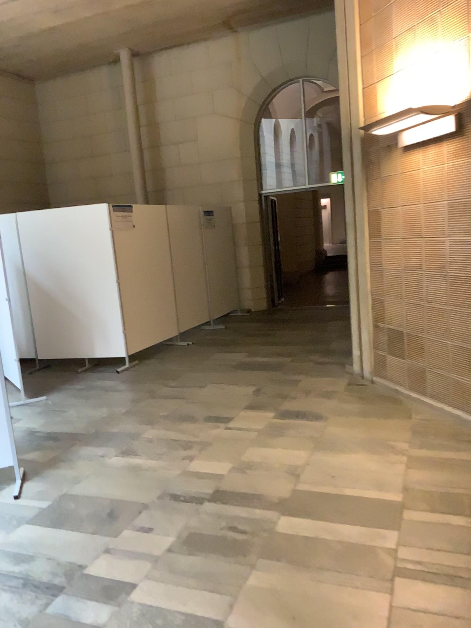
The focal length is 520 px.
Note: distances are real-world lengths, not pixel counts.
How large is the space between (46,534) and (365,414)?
2437 millimetres

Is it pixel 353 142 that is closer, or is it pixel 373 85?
pixel 373 85

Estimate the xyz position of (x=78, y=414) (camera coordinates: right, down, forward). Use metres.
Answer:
(-1.39, 0.90, 4.57)

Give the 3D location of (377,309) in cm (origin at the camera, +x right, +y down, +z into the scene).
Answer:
(128, -3, 470)

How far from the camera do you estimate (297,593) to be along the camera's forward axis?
2162mm

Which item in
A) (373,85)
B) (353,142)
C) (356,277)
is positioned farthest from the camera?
(356,277)

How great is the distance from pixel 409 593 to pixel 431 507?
2.23ft

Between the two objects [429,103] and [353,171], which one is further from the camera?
[353,171]

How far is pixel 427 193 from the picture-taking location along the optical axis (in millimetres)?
3781

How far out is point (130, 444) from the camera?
3.84 m

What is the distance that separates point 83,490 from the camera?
319 centimetres

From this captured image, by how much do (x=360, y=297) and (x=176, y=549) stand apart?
9.77 feet

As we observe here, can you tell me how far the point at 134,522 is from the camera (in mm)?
2770

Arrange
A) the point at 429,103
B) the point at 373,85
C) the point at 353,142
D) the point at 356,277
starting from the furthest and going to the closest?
the point at 356,277
the point at 353,142
the point at 373,85
the point at 429,103

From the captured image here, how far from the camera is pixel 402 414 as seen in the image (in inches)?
159

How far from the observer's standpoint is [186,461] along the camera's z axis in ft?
11.4

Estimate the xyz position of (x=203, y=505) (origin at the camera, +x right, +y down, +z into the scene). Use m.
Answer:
(-0.18, 1.07, 2.89)

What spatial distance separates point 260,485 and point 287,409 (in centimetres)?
128

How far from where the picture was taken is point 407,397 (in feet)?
14.3

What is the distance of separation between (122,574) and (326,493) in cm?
118

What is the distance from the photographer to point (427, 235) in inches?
151

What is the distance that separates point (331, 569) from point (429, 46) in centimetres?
335
